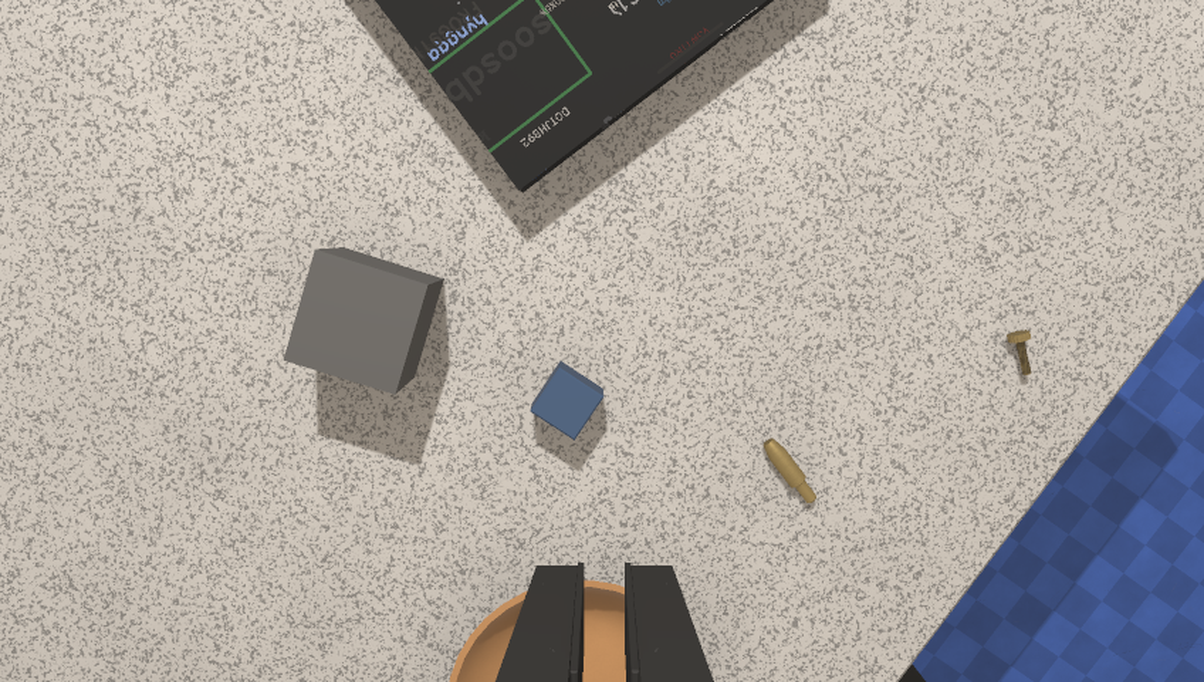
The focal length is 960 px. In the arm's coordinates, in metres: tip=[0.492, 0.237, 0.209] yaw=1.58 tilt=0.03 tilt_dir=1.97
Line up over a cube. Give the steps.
Cube: at (567, 399)
Going straight down, the gripper lands at: (587, 351)
Offset right in the image ≈ -0.008 m
Offset up in the image ≈ -0.018 m
Image right, in the arm's axes = (cos(yaw), sin(yaw)) = (cos(1.58), sin(1.58)) = (-0.009, 1.000)
Image up, in the arm's axes = (-sin(yaw), cos(yaw)) = (-1.000, -0.009)
Move = offset right · image right + offset up · image up = -0.008 · (-0.009, 1.000) + (-0.018) · (-1.000, -0.009) = (0.018, -0.008) m
New position = tip + move = (0.492, 0.237) + (0.018, -0.008) = (0.510, 0.229) m
Distance to move = √(0.018² + (-0.008)²) = 0.01970 m
Lined up already (within 0.02 m)? 0.01970 < 0.02, so yes
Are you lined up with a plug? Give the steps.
Plug: at (788, 469)
Going straight down, the gripper lands at: (587, 351)
Offset right in the image ≈ 0.090 m
Offset up in the image ≈ -0.053 m
Image right, in the arm's axes = (cos(yaw), sin(yaw)) = (cos(1.58), sin(1.58)) = (-0.009, 1.000)
Image up, in the arm's axes = (-sin(yaw), cos(yaw)) = (-1.000, -0.009)
Move = offset right · image right + offset up · image up = 0.090 · (-0.009, 1.000) + (-0.053) · (-1.000, -0.009) = (0.052, 0.090) m
New position = tip + move = (0.492, 0.237) + (0.052, 0.090) = (0.544, 0.327) m
Distance to move = √(0.052² + 0.090²) = 0.104 m
Lined up (within 0.02 m)? 0.104 ≥ 0.02, so no
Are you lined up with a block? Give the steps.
Block: at (362, 318)
Going straight down, the gripper lands at: (587, 351)
Offset right in the image ≈ -0.088 m
Offset up in the image ≈ 0.019 m
Image right, in the arm's axes = (cos(yaw), sin(yaw)) = (cos(1.58), sin(1.58)) = (-0.009, 1.000)
Image up, in the arm's axes = (-sin(yaw), cos(yaw)) = (-1.000, -0.009)
Move = offset right · image right + offset up · image up = -0.088 · (-0.009, 1.000) + 0.019 · (-1.000, -0.009) = (-0.018, -0.088) m
New position = tip + move = (0.492, 0.237) + (-0.018, -0.088) = (0.474, 0.149) m
Distance to move = √((-0.018)² + (-0.088)²) = 0.090 m
Lined up (within 0.02 m)? 0.090 ≥ 0.02, so no
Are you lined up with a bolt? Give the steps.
Bolt: at (1021, 348)
Going straight down, the gripper lands at: (587, 351)
Offset right in the image ≈ 0.193 m
Offset up in the image ≈ 0.001 m
Image right, in the arm's axes = (cos(yaw), sin(yaw)) = (cos(1.58), sin(1.58)) = (-0.009, 1.000)
Image up, in the arm's axes = (-sin(yaw), cos(yaw)) = (-1.000, -0.009)
Move = offset right · image right + offset up · image up = 0.193 · (-0.009, 1.000) + 0.001 · (-1.000, -0.009) = (-0.003, 0.193) m
New position = tip + move = (0.492, 0.237) + (-0.003, 0.193) = (0.489, 0.430) m
Distance to move = √((-0.003)² + 0.193²) = 0.193 m
Lined up (within 0.02 m)? 0.193 ≥ 0.02, so no
